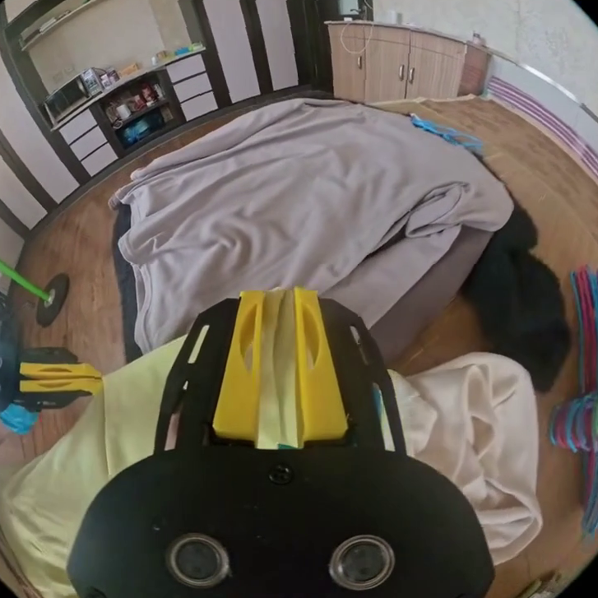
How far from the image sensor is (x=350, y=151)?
420 mm

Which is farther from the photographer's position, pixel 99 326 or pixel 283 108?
pixel 99 326

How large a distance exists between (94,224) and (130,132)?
1335mm

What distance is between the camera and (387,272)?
0.906 feet

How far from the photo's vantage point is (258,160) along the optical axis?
0.41 meters

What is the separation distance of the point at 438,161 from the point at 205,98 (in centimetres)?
296.3

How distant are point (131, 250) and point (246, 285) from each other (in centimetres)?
21.1

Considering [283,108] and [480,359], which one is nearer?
[480,359]

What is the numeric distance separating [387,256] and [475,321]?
17.5cm

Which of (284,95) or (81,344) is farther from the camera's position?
(284,95)

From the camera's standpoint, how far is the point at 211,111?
2129 millimetres

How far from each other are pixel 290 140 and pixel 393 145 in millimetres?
231

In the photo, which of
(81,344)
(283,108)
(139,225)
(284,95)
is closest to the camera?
(139,225)

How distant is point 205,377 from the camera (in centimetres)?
7.1

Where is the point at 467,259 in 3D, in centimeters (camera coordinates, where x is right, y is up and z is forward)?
(23.7, 5.3, 27.2)

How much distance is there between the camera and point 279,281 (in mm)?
282

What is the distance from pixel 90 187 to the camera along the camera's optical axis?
189.6 cm

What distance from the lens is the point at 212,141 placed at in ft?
1.45

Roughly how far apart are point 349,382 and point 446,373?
0.20m

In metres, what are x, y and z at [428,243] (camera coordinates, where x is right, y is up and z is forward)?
(0.172, 0.071, 0.275)

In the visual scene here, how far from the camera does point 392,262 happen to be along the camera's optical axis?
0.28 meters

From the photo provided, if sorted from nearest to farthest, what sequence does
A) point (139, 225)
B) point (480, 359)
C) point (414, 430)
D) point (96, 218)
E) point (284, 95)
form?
1. point (414, 430)
2. point (480, 359)
3. point (139, 225)
4. point (96, 218)
5. point (284, 95)

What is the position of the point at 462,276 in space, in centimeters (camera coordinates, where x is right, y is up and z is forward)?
(22.7, 2.9, 27.4)
